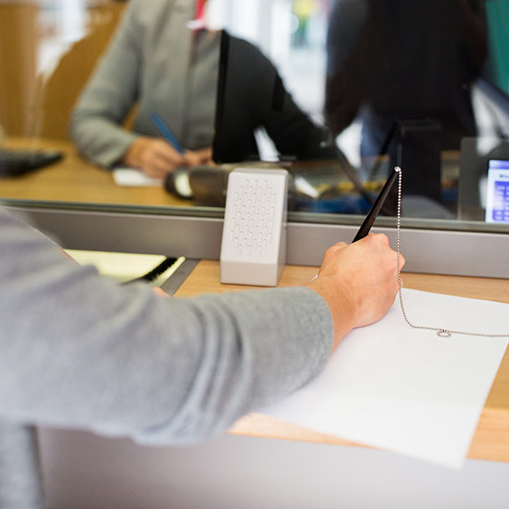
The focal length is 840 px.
Is the point at x=150, y=120 out past 13 ft from the camera? Reply YES or NO.
Answer:
NO
Can you tell how far the white paper sheet at x=408, y=380 is from the camera? No need to be exact.
Answer:
3 ft
How far away does the blue pen at x=166, y=132 sit from the point where this was shot? No need to be exact.
Answer:
6 ft
is the black ballpoint pen at x=377, y=206 nearer to camera compared to the point at x=91, y=102
Reply YES or NO.
Answer:
YES
Estimate the distance that separates the blue pen at x=166, y=132 and the white paper sheet at x=408, y=380. No need to be exact.
Answer:
3 ft
